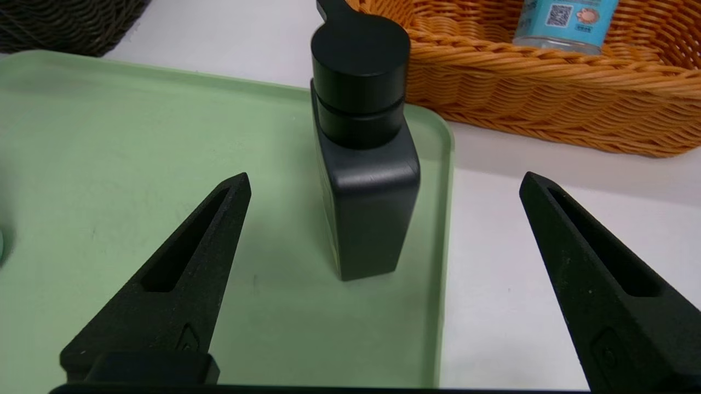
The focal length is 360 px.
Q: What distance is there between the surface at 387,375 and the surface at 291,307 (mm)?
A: 64 mm.
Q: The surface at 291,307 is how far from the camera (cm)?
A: 20.3 cm.
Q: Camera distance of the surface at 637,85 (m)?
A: 0.188 m.
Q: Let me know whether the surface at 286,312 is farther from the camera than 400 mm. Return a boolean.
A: False
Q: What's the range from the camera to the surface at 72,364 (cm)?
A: 5.8 cm.
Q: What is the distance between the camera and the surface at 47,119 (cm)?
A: 27.7 cm.
